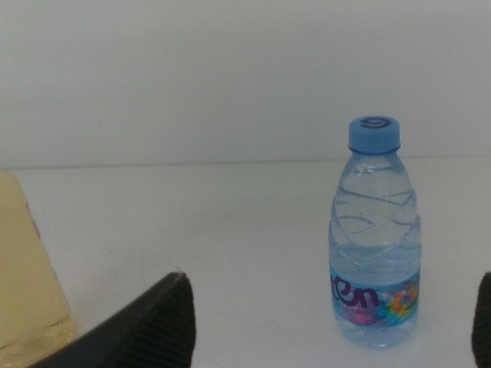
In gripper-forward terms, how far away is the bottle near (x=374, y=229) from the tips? 0.169 m along the approach axis.
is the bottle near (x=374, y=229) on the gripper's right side yes
